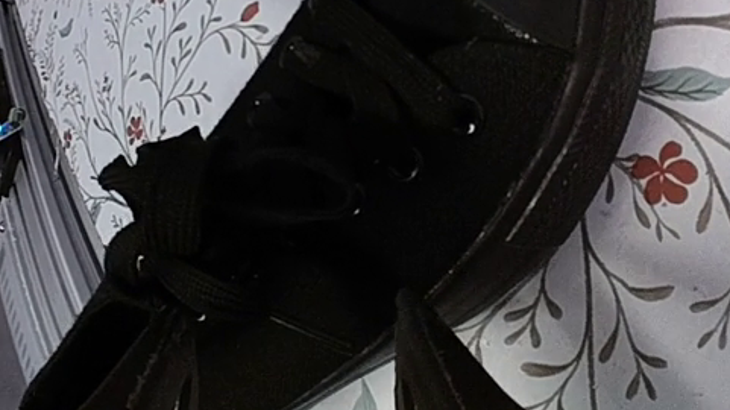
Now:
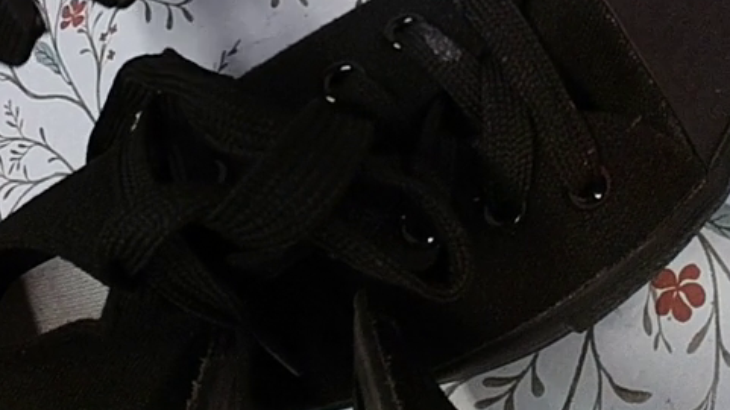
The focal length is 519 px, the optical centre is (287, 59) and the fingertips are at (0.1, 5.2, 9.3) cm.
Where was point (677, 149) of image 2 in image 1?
[521, 50]
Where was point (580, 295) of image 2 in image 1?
[501, 216]
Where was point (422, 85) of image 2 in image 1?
[304, 89]
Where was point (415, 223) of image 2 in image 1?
[332, 192]
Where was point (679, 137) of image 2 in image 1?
[523, 38]
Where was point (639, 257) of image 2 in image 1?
[543, 162]
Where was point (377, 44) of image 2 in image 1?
[276, 71]
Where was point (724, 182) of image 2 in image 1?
[622, 54]
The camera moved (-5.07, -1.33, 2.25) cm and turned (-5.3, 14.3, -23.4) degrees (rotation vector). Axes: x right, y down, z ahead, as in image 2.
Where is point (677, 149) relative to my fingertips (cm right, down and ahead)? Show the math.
Match in image 1: (521, 50)
Lens distortion: too large to triangulate
Depth by eye ≈ 7.5 cm
Right of the camera ≈ 7.1 cm
Down from the camera ≈ 1.6 cm
Offset = (right, down, depth) - fingertips = (7.1, 1.6, 7.5) - (0.1, 5.2, 9.3) = (7.0, -3.6, -1.8) cm
Between the fingers? no
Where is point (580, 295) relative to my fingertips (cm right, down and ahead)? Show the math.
Match in image 1: (501, 216)
Lens distortion: too large to triangulate
Depth by eye ≈ 8.0 cm
Right of the camera ≈ 5.5 cm
Down from the camera ≈ 4.5 cm
Offset = (right, down, depth) - fingertips = (5.5, 4.5, 8.0) - (0.1, 5.2, 9.3) = (5.4, -0.7, -1.3) cm
Between the fingers? no
